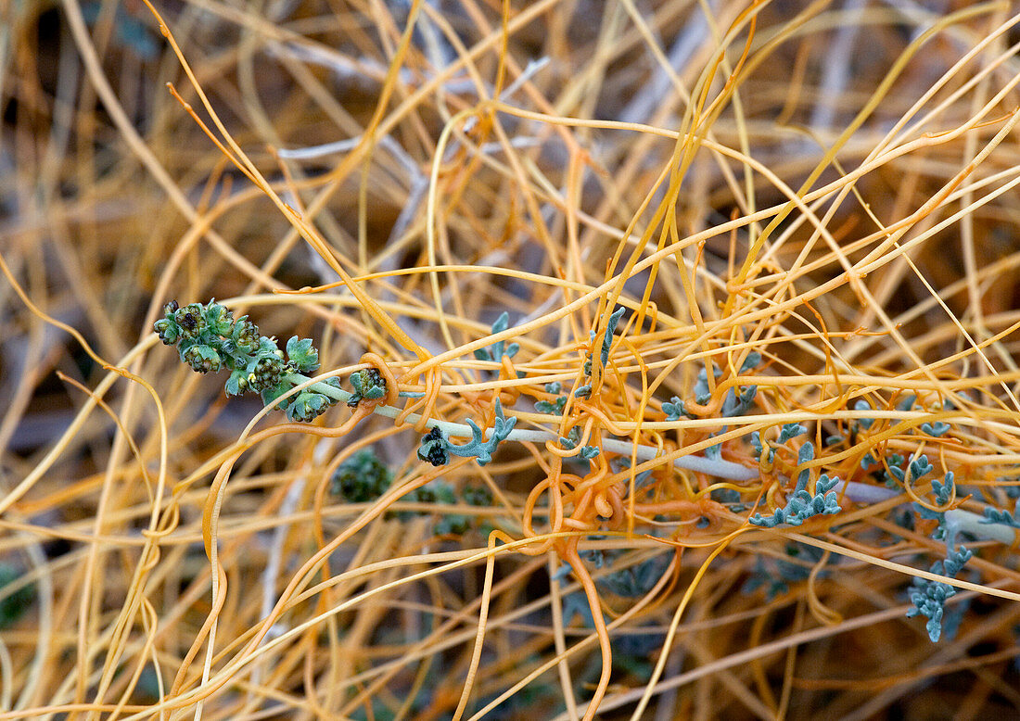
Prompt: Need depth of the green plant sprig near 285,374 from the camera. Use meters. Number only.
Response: 0.129

